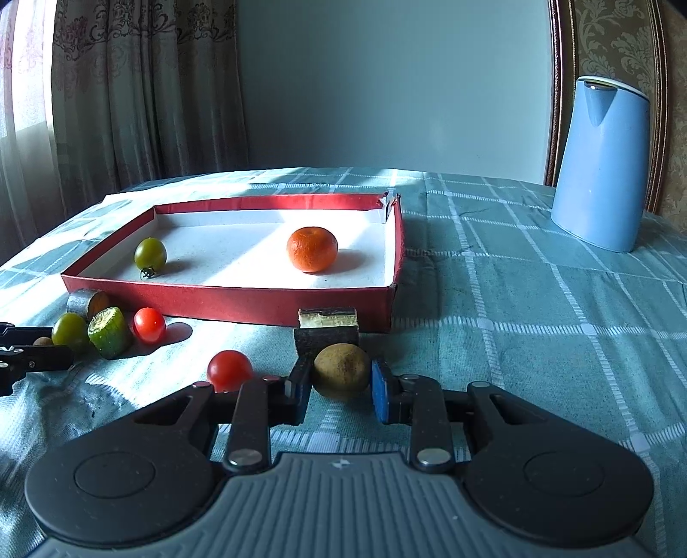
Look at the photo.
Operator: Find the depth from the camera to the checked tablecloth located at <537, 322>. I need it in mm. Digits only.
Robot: 207
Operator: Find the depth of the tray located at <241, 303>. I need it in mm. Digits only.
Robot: 208
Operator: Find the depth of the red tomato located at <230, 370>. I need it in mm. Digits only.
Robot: 161
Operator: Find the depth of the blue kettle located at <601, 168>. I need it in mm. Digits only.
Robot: 289
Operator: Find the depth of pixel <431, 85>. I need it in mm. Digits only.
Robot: 883
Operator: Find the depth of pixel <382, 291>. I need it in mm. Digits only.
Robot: 192
